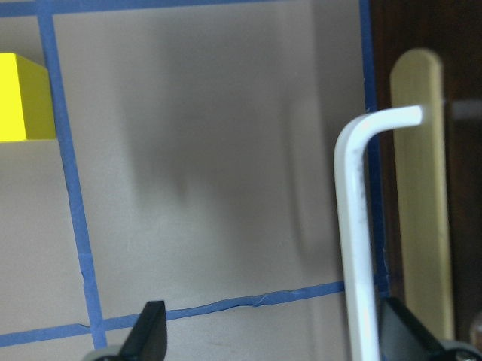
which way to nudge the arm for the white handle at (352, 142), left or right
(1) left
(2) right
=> (2)
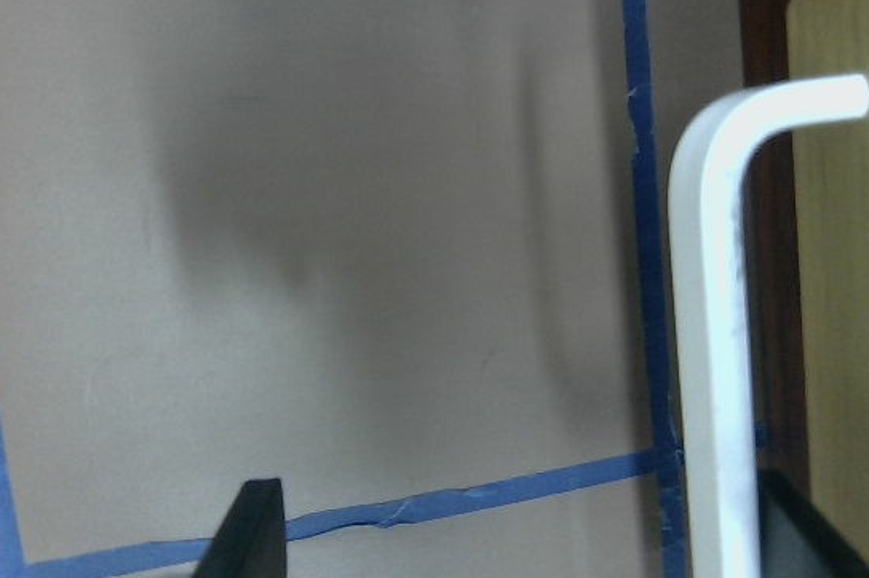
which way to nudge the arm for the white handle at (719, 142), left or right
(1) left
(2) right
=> (2)
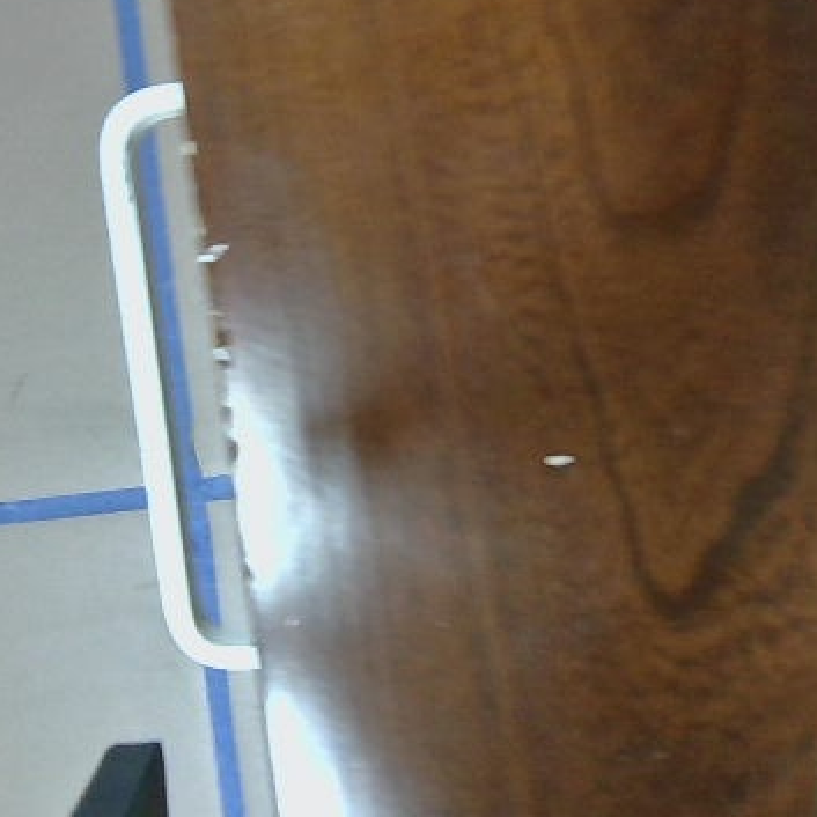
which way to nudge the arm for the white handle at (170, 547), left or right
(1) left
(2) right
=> (1)
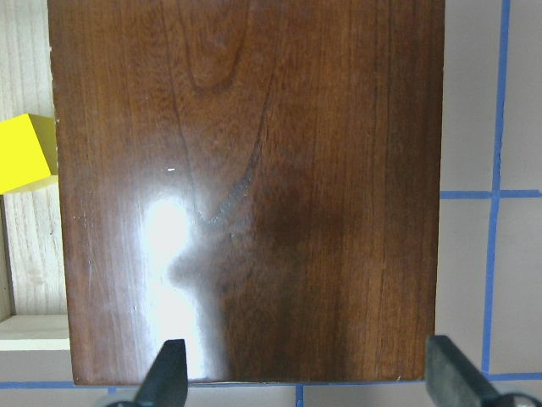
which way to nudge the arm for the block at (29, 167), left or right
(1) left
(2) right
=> (1)
